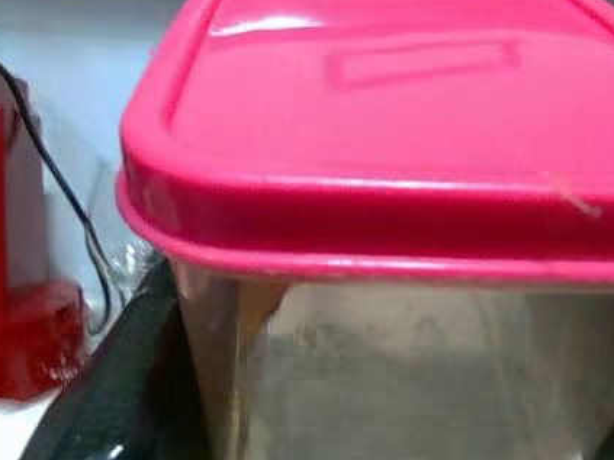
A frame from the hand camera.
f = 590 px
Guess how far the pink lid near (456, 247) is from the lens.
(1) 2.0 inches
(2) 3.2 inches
1
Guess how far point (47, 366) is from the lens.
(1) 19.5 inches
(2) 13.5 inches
1
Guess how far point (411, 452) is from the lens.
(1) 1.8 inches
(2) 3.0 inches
2
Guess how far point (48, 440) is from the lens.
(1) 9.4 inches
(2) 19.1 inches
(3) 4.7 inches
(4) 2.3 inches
4
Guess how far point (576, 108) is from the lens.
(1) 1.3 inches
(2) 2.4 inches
2
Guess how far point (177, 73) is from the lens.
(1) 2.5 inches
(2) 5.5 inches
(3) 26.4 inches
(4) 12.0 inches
1
